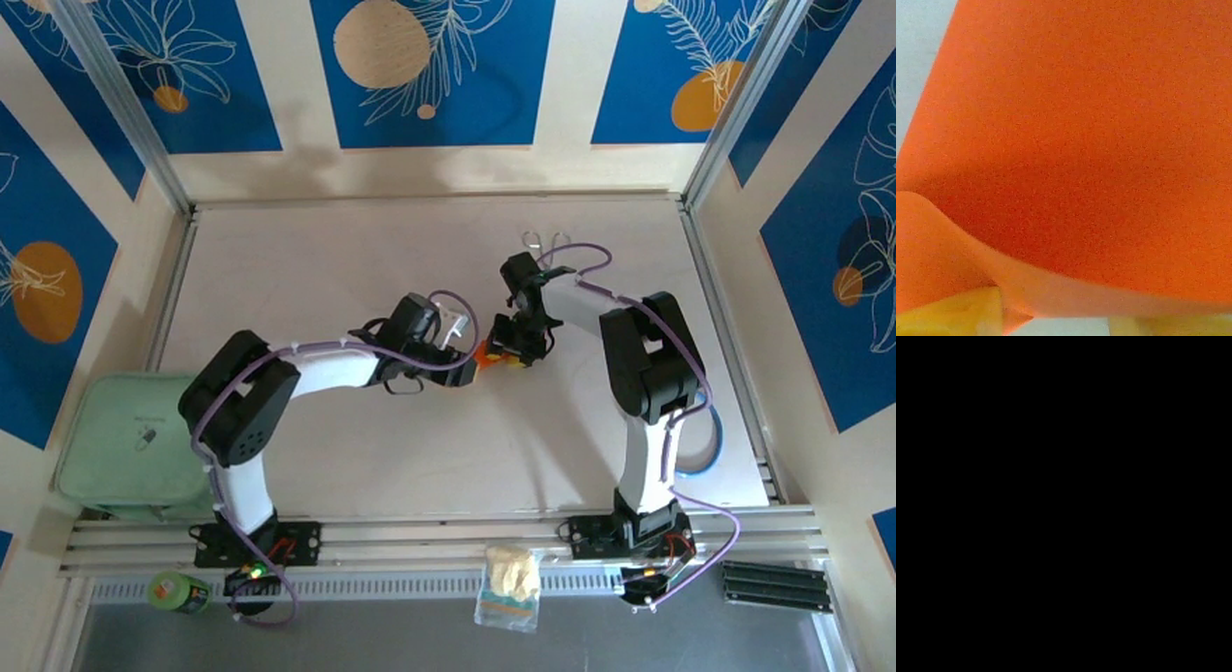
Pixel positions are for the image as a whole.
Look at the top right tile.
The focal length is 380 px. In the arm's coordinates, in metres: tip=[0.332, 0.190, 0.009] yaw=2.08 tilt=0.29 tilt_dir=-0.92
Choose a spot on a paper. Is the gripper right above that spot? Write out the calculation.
Paper: pixel (1141, 131)
Going straight down, the gripper lands at: (1066, 305)
Error right in the image ~ 0.014 m
Error up in the image ~ 0.050 m
Image right, in the arm's axes = (cos(yaw), sin(yaw)) = (cos(2.08), sin(2.08)) = (-0.487, 0.873)
Image up, in the arm's axes = (-sin(yaw), cos(yaw)) = (-0.873, -0.487)
Move = error right * image right + error up * image up = 0.014 * (-0.487, 0.873) + 0.050 * (-0.873, -0.487) = (-0.050, -0.012) m
Target = tip + move = (0.332, 0.190) + (-0.050, -0.012) = (0.282, 0.178) m
Length of the move = sqrt((-0.050)**2 + (-0.012)**2) = 0.051 m
Lined up (within 0.02 m)? 0.051 >= 0.02, so no
